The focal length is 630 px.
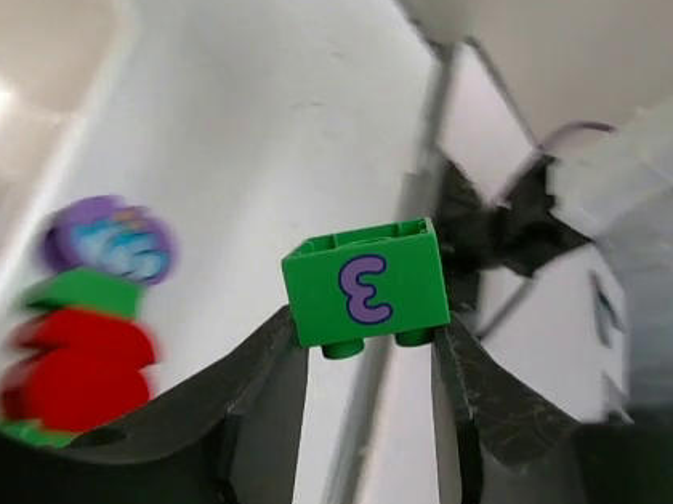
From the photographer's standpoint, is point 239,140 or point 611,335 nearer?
point 239,140

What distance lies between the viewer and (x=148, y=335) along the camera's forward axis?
331mm

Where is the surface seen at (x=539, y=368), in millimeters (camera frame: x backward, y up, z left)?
(-760, -145, -251)

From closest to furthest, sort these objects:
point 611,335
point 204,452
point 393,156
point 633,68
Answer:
point 204,452
point 393,156
point 633,68
point 611,335

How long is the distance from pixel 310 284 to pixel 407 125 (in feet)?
1.760

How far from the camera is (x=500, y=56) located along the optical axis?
80.7 centimetres

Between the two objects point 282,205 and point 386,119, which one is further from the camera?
point 386,119

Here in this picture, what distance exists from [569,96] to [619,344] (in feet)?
1.511

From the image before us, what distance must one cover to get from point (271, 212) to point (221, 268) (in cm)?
6.6

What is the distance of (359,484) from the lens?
18.59 inches

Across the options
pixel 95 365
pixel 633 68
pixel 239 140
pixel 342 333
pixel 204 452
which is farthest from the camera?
pixel 633 68

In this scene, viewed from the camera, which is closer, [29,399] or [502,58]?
[29,399]

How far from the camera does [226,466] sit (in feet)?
0.274

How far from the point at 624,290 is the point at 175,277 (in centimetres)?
105.6

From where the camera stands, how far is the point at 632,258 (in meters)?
1.126

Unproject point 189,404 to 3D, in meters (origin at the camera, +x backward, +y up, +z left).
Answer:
(-0.090, -0.021, 0.020)

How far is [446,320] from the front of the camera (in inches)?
5.05

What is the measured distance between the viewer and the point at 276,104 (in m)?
0.493

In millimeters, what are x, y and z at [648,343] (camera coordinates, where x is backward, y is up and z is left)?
(-2403, -364, -1243)

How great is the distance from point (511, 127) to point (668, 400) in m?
2.369

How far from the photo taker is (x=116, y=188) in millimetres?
372

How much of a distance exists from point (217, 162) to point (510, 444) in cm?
38.7

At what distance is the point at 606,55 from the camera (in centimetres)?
76.1
